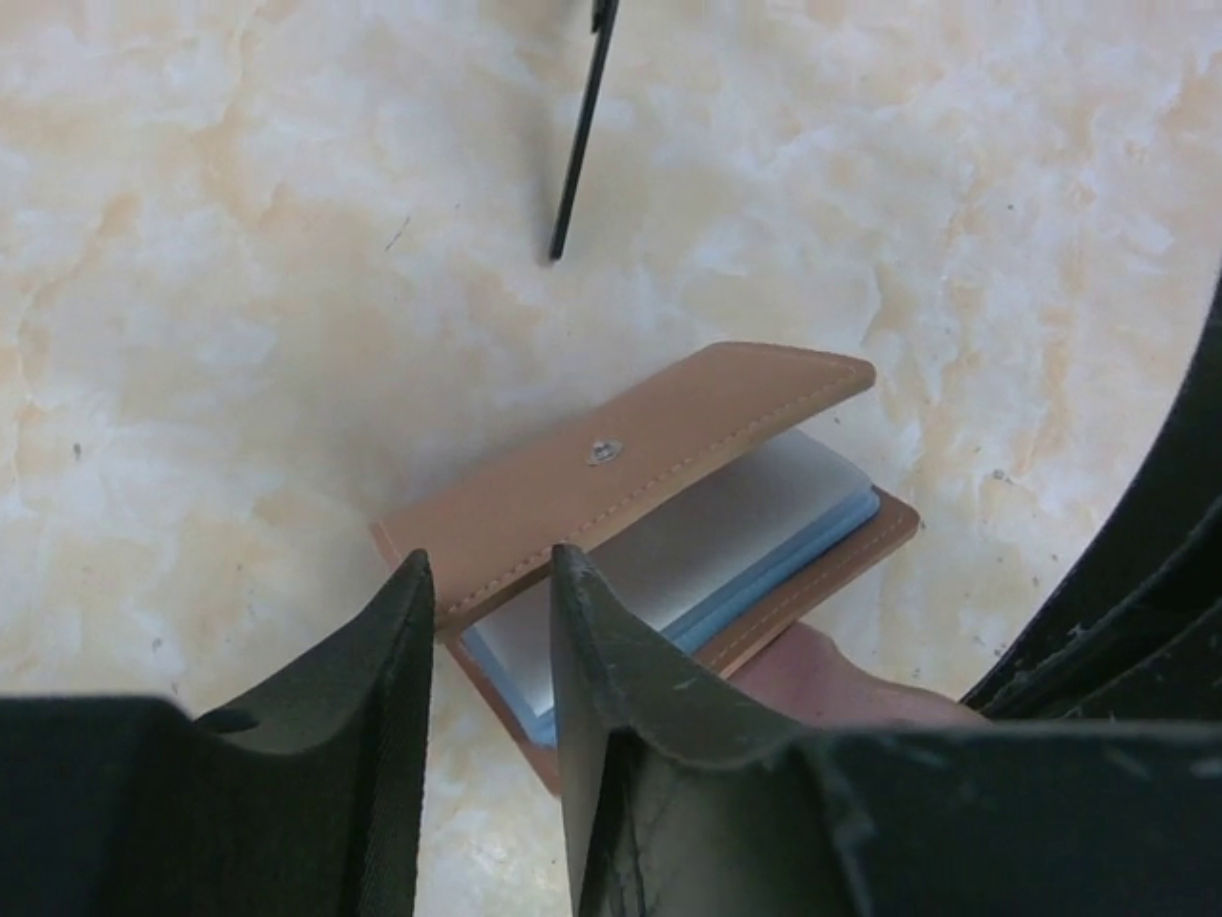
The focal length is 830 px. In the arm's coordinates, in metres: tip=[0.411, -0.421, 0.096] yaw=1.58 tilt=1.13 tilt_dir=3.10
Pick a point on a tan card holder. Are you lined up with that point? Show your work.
Tan card holder: pixel (564, 491)
Spot straight below the gripper: (469, 602)
Gap right in the picture ≈ 0.017 m
Gap up in the picture ≈ 0.020 m
Picture right, in the arm's axes = (cos(yaw), sin(yaw)) = (cos(1.58), sin(1.58)) = (-0.009, 1.000)
Picture up, in the arm's axes = (-sin(yaw), cos(yaw)) = (-1.000, -0.009)
Move = gap right × picture right + gap up × picture up = 0.017 × (-0.009, 1.000) + 0.020 × (-1.000, -0.009) = (-0.020, 0.017) m
Goal = tip + move = (0.411, -0.421) + (-0.020, 0.017) = (0.391, -0.404) m
Length of the move = √((-0.020)² + 0.017²) = 0.026 m
Lined up (within 0.02 m)? 0.026 ≥ 0.02, so no
